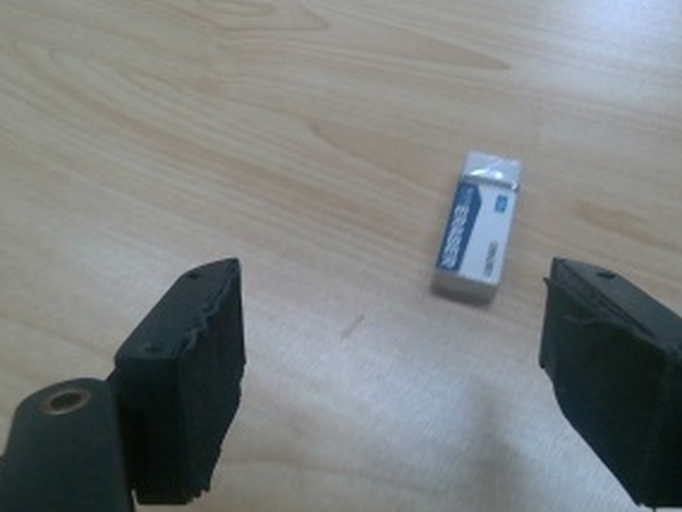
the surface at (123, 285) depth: 6.2 in.
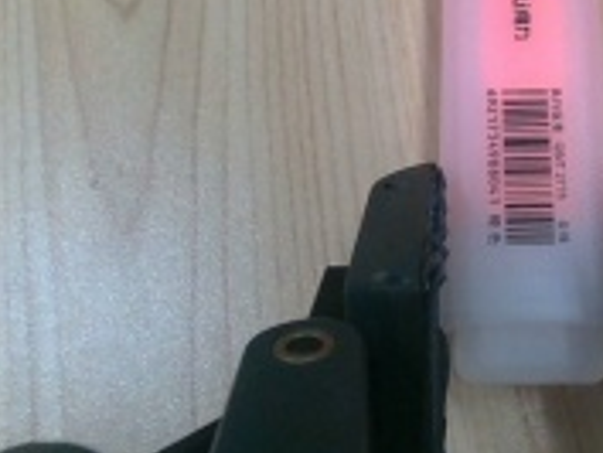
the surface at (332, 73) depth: 4.9 in.
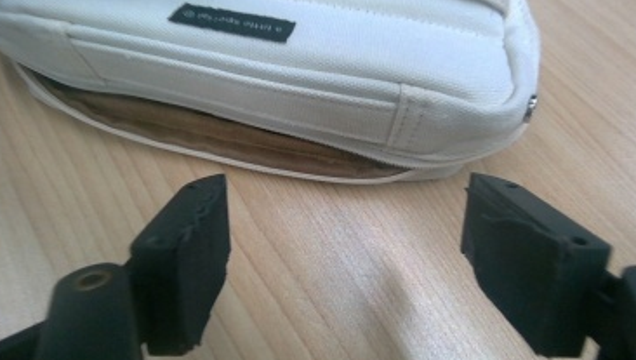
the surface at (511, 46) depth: 5.5 in.
